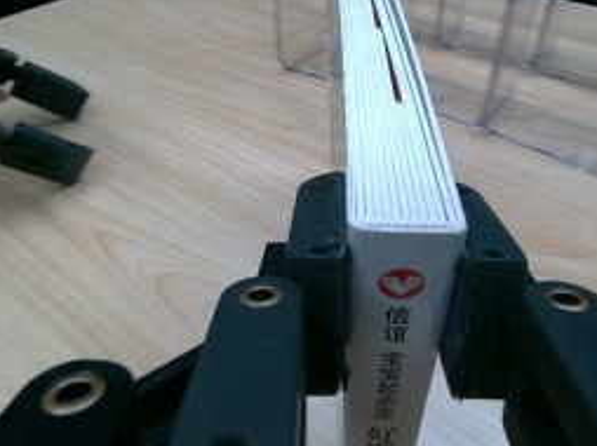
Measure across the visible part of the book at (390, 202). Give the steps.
Actual size ≈ 1.7 cm
Opposite edges: (346, 204), (459, 201)
Apparent size = √((459 - 346)² + (204 - 201)²) = 113 px
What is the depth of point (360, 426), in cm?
9.8
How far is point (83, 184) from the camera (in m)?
0.281
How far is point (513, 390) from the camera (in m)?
0.075
